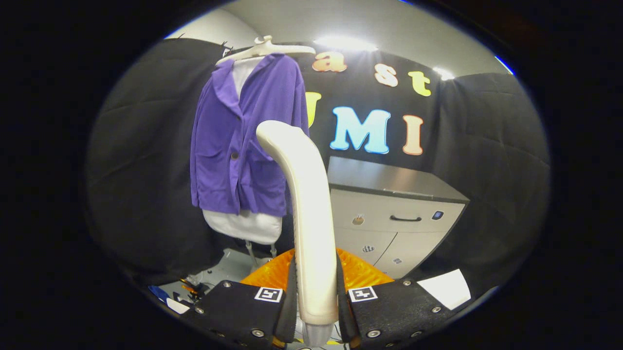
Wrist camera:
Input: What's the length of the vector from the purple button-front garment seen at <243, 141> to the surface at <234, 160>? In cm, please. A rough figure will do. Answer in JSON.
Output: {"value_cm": 7}
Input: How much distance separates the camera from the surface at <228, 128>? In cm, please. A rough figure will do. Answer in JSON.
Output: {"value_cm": 38}
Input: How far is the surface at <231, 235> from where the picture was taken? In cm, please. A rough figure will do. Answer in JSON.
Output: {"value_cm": 48}
